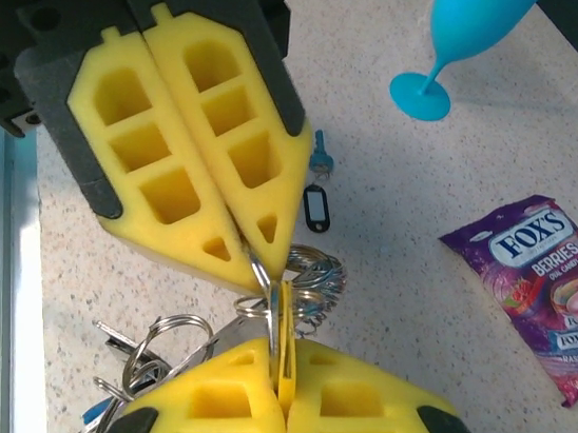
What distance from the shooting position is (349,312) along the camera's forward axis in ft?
1.123

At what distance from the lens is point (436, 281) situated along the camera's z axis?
0.371 metres

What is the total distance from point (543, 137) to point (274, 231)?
1.676ft

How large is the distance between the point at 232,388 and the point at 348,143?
38.0 centimetres

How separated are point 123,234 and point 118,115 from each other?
28mm

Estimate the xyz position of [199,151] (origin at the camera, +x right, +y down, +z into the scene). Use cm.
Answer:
(-2.0, -1.4, 9.0)

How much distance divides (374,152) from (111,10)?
0.365 metres

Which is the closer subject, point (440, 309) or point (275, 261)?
point (275, 261)

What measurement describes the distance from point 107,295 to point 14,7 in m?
0.259

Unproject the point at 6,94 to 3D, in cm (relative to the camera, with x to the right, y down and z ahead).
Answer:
(-7.6, -3.3, 10.7)

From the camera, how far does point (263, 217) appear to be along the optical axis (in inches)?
3.62

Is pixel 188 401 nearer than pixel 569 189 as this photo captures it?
Yes

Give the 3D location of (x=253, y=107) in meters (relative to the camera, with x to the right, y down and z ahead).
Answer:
(-0.008, -0.024, 0.091)

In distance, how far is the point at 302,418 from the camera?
6.1cm

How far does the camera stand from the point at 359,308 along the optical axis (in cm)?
34.6

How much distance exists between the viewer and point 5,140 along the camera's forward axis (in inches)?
14.34

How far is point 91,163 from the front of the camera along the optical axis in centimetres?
8.4

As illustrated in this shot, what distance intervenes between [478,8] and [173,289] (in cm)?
34.0

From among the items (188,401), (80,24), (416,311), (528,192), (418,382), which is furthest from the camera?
(528,192)

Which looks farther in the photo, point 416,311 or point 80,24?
point 416,311

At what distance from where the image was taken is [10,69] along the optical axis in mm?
99

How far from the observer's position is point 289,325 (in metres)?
0.078

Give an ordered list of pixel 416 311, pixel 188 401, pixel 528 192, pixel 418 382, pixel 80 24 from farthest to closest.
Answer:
1. pixel 528 192
2. pixel 416 311
3. pixel 418 382
4. pixel 80 24
5. pixel 188 401
